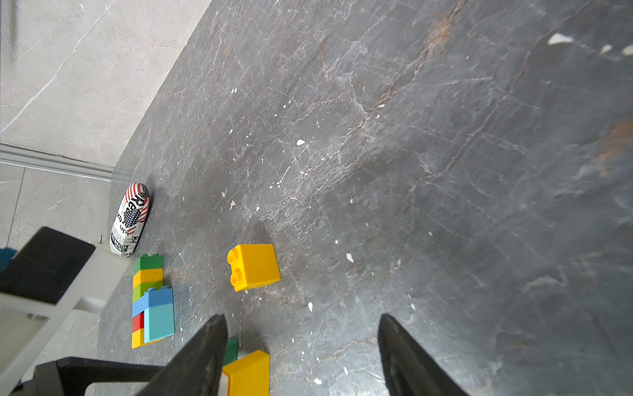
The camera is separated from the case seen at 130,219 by forty-one centimetres.
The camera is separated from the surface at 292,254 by nineteen centimetres.
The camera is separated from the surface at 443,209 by thirteen centimetres.
